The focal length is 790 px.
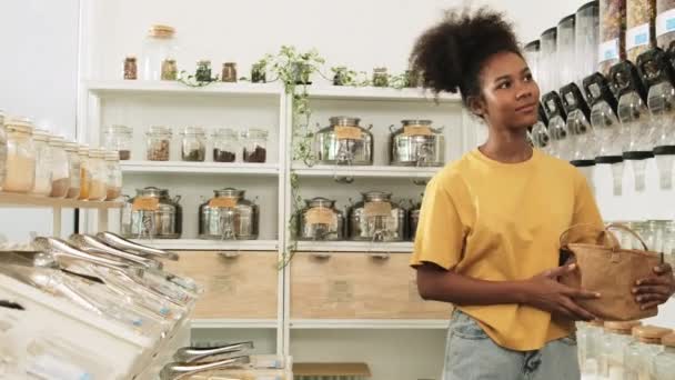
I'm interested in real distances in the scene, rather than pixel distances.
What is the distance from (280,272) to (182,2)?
4.69ft

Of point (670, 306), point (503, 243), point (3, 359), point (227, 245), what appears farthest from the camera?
point (227, 245)

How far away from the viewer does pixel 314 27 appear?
3.88 m

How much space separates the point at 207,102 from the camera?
3.79m

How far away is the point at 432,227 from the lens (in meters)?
1.66

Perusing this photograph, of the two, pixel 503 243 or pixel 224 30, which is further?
pixel 224 30

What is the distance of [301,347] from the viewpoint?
3.77m

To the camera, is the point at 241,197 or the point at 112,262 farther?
the point at 241,197

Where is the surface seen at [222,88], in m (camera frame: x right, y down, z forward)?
(-0.51, -0.45, 3.47)

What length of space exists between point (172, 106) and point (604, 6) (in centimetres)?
221

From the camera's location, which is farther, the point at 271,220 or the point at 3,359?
the point at 271,220

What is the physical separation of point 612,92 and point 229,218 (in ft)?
5.98

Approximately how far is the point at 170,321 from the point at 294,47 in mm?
2521

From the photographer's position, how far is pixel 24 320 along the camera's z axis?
1.05 meters

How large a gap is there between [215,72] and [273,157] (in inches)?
19.4

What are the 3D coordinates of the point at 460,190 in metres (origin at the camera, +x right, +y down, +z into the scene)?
(0.26, 0.00, 1.67)

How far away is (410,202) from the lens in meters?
3.76

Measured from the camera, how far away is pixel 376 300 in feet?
11.2

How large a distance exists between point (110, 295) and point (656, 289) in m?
1.04

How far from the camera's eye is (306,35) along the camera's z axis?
12.7 ft

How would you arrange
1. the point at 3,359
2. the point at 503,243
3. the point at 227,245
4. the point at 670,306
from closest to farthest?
the point at 3,359 → the point at 503,243 → the point at 670,306 → the point at 227,245

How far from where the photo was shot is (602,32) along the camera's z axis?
2.19m

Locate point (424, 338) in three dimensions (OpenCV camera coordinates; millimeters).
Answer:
(425, 722, 3838)
